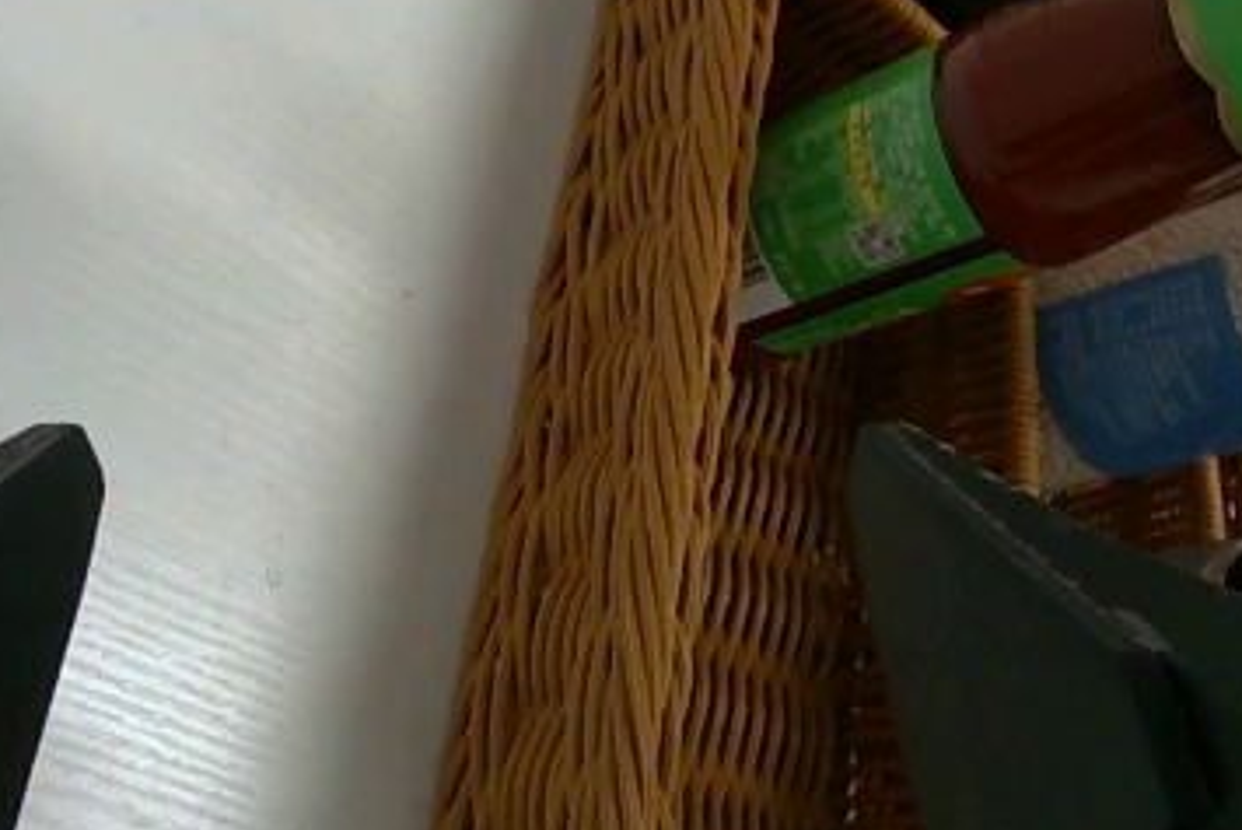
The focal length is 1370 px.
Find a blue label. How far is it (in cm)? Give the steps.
Pixel: (1152, 383)
Edge pixels: (1131, 282), (1187, 459)
Apparent span = √((1187 − 1131)² + (459 − 282)²) = 186 px
Physical span ≈ 4.5 cm
Distance from the camera = focal length × physical span / apparent span = 1370 × 4.5 / 186 = 33.1 cm
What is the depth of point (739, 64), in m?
0.279
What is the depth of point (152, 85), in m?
0.265
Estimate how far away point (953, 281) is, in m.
0.279
